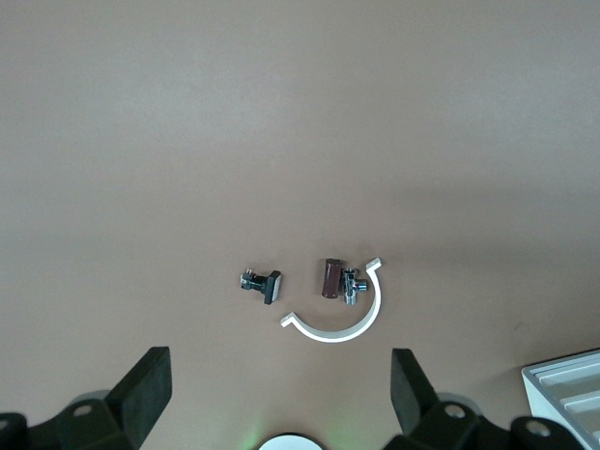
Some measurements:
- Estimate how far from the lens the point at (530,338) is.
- approximately 63 centimeters
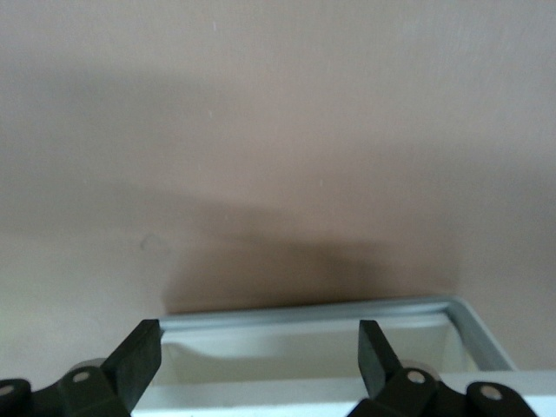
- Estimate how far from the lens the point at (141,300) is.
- approximately 32 centimeters
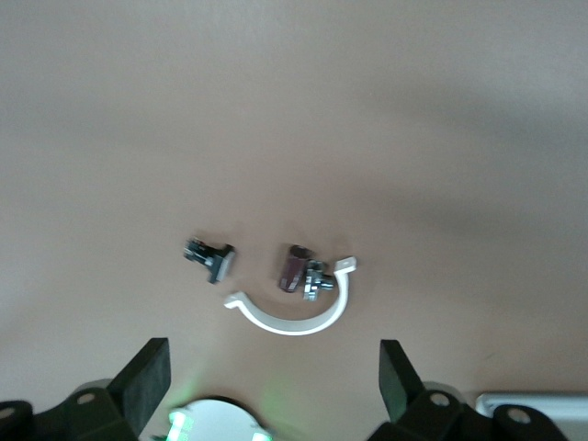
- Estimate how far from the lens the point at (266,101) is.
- approximately 40 centimeters
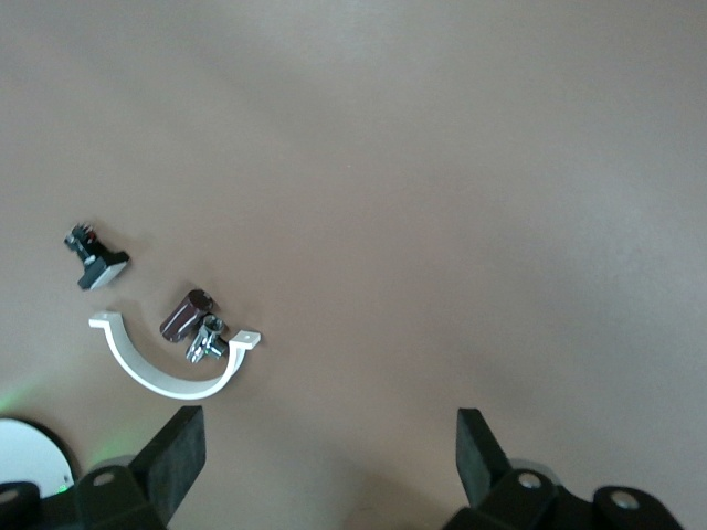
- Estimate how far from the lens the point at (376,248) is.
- approximately 41 centimeters
